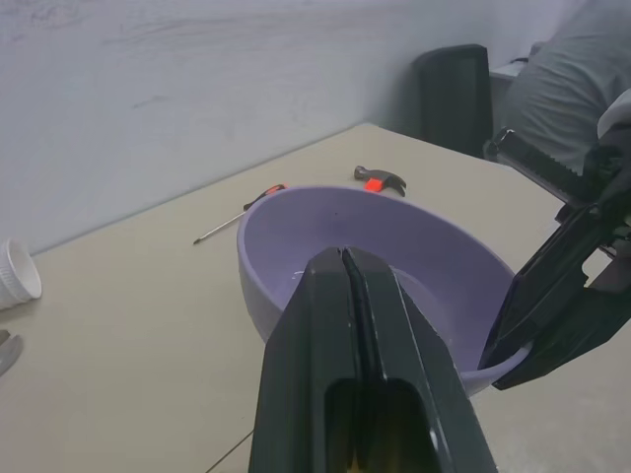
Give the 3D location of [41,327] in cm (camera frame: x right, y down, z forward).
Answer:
(-28.2, 9.3, 39.7)

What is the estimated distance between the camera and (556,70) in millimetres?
817

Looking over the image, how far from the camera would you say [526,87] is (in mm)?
876

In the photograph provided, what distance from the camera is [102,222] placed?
564mm

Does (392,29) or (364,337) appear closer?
(364,337)

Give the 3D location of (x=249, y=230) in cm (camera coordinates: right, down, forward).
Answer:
(-3.1, -0.4, 18.5)

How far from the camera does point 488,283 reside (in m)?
0.212

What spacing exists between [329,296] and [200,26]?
0.607 m

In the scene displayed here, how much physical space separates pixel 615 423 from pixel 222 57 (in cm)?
65.2

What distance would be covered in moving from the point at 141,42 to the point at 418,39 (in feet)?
2.070

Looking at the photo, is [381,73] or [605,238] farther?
[381,73]

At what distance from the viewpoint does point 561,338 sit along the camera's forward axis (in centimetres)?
14.5

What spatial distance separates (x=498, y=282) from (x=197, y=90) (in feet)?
1.770

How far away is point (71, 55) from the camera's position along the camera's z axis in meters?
0.469

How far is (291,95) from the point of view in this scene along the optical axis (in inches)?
28.56

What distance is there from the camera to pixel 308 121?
77.7 cm

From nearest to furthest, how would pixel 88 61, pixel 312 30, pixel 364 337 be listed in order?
1. pixel 364 337
2. pixel 88 61
3. pixel 312 30
